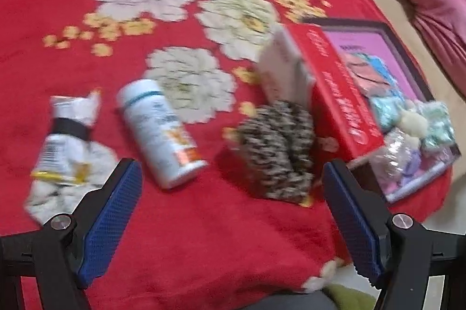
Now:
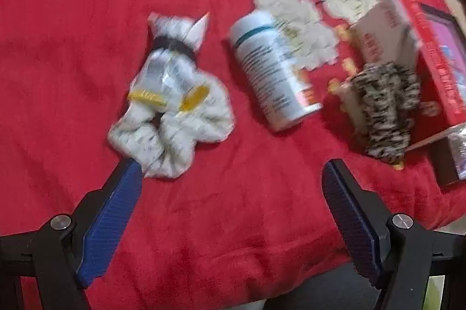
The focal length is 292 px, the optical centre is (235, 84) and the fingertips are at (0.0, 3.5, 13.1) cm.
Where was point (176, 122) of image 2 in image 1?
[71, 193]
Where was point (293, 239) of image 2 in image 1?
[185, 285]
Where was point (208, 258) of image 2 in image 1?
[115, 301]
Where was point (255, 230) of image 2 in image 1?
[150, 279]
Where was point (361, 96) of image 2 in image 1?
[246, 145]
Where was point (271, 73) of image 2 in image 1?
[151, 139]
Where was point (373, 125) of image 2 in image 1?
[263, 171]
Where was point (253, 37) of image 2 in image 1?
[133, 107]
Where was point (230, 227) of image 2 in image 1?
[129, 276]
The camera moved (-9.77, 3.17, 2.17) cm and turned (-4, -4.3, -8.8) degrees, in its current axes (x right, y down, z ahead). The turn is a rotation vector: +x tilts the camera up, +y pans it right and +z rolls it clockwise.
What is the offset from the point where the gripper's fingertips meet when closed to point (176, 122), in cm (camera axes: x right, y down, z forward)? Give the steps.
Match in image 1: (71, 193)
Lens distortion: too large to triangulate
Estimated depth ≈ 21.2 cm
Right of the camera = (x - centre x) × depth / focal length = (176 - 235) × 21.2 / 292 = -4.3 cm
Down from the camera = (y - centre y) × depth / focal length = (122 - 84) × 21.2 / 292 = 2.8 cm
Offset = (right, down, depth) - fingertips = (-4.3, 2.8, 21.2) - (0.0, 3.5, 13.1) = (-4.3, -0.7, 8.1) cm
Between the fingers? no
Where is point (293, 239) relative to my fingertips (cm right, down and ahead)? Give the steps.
Match in image 1: (185, 285)
Lens distortion: too large to triangulate
Estimated depth ≈ 20.4 cm
Right of the camera ≈ 4.6 cm
Down from the camera ≈ 12.2 cm
Offset = (right, down, depth) - fingertips = (4.6, 12.2, 20.4) - (0.0, 3.5, 13.1) = (4.6, 8.7, 7.3) cm
Between the fingers? no
